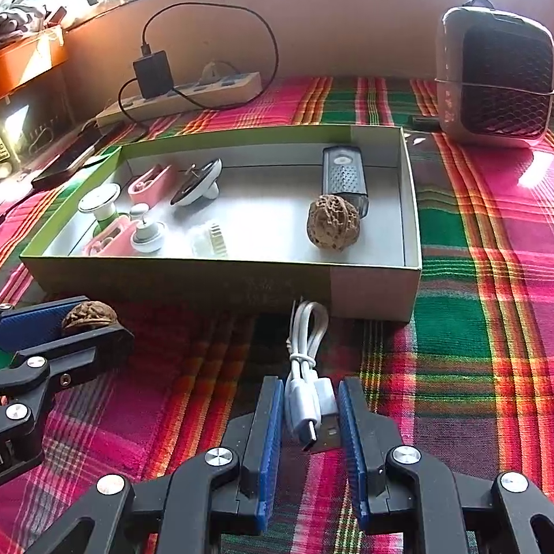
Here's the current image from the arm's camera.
* **3D dist the walnut near (333, 225) to the power strip near (234, 90):** 33.1 cm
* **true width of the walnut near (333, 225):** 2.8 cm
* **the power strip near (234, 90) camera depth:** 39.2 cm
